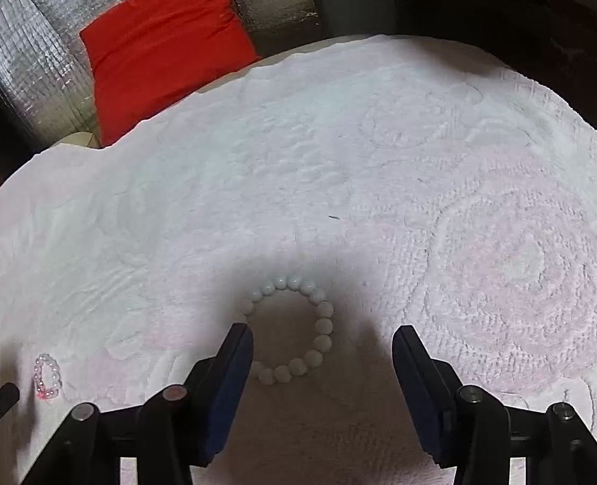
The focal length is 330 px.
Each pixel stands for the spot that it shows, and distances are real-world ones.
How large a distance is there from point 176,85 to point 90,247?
43.9 cm

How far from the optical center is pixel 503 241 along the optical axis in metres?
0.16

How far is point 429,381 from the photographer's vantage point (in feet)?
0.27

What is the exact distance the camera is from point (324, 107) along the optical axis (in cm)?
30.7

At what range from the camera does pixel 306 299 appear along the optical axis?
187 millimetres

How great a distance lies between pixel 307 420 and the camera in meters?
0.15

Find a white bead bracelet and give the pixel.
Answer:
(293, 328)

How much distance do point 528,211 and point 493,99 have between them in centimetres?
13.8

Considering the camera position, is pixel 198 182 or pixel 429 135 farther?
pixel 198 182

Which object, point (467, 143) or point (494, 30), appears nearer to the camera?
point (467, 143)

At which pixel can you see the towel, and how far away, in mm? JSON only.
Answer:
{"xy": [420, 167], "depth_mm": 217}

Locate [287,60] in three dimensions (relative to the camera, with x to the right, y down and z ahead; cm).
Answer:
(-1.9, -27.0, 43.4)

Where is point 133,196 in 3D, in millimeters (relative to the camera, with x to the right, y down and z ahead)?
(-188, -52, 335)

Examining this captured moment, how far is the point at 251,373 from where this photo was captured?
17.1 cm

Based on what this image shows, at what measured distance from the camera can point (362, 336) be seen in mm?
163

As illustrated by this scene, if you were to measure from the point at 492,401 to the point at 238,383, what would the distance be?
7.8 cm

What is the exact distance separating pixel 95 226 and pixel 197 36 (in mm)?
484

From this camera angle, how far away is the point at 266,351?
0.18 m

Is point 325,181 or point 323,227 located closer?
point 323,227
